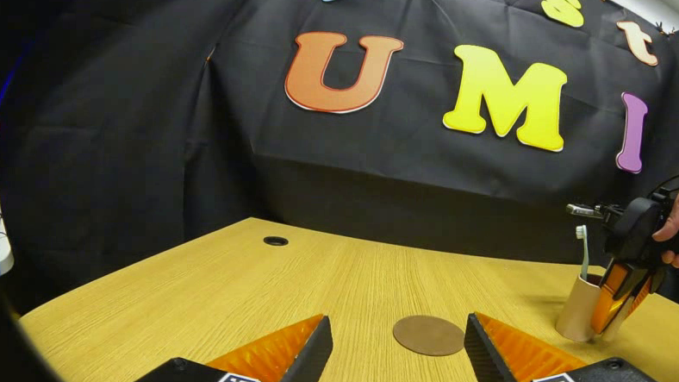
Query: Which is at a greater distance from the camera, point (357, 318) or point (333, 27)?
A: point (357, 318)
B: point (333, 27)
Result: B: point (333, 27)
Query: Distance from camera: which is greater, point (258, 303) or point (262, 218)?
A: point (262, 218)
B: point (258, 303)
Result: A: point (262, 218)
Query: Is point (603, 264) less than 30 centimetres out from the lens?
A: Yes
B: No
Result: B: No
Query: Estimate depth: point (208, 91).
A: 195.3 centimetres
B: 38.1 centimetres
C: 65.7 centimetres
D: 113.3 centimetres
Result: C: 65.7 centimetres
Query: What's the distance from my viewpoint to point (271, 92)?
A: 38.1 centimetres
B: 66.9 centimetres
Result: B: 66.9 centimetres
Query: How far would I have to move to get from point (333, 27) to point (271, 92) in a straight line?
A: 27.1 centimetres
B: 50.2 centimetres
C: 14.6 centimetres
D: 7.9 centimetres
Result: A: 27.1 centimetres
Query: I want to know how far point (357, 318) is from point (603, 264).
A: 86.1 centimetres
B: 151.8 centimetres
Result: A: 86.1 centimetres
